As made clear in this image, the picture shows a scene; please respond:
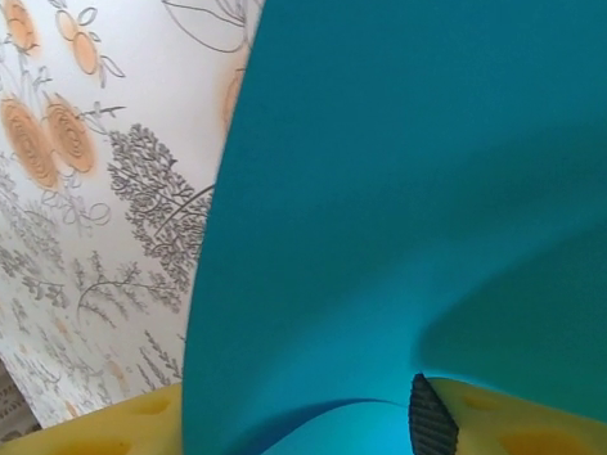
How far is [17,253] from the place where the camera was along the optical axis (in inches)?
11.69

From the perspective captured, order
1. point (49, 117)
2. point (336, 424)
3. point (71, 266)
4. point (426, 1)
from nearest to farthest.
point (426, 1), point (336, 424), point (49, 117), point (71, 266)

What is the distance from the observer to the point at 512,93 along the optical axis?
70mm

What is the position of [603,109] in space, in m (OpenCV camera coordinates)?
(0.041, -0.016, 0.066)

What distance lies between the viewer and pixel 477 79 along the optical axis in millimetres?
70

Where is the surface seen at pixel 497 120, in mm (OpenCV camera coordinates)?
(28, -16, 73)

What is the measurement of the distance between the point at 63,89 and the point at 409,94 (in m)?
0.136

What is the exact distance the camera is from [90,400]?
1.137 feet

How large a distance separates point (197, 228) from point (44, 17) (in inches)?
3.18

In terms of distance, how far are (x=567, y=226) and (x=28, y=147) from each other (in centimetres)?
20.7

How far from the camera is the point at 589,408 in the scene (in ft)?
0.303

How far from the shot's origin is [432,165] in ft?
0.257

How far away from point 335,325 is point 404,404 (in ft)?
0.122

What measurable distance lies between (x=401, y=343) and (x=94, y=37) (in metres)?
0.117

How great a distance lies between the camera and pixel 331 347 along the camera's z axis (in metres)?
0.095

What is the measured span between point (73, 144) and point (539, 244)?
160mm

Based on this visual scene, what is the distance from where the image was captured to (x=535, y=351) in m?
0.092

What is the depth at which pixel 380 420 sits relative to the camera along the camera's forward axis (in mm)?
119

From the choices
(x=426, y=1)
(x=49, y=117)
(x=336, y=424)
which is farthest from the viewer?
(x=49, y=117)

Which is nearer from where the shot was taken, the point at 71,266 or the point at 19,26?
the point at 19,26

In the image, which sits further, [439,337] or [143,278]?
[143,278]

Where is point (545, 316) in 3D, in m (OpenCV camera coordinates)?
(0.042, 0.016, 0.087)
